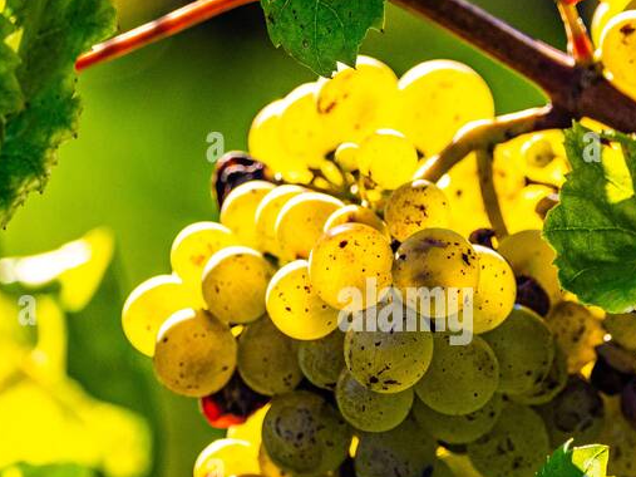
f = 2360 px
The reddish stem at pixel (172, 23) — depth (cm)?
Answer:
39.6 cm
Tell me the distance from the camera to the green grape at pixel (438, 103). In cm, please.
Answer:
41.5 cm
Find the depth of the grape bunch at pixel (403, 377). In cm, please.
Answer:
37.8 cm
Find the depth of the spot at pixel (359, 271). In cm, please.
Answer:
38.0 cm
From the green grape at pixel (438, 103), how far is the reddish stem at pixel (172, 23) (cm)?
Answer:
5.0 cm
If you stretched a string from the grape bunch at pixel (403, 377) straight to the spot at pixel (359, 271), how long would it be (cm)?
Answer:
1.8 cm
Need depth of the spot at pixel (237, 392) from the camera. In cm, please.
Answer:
41.4 cm
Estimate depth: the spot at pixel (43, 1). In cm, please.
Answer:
36.8 cm
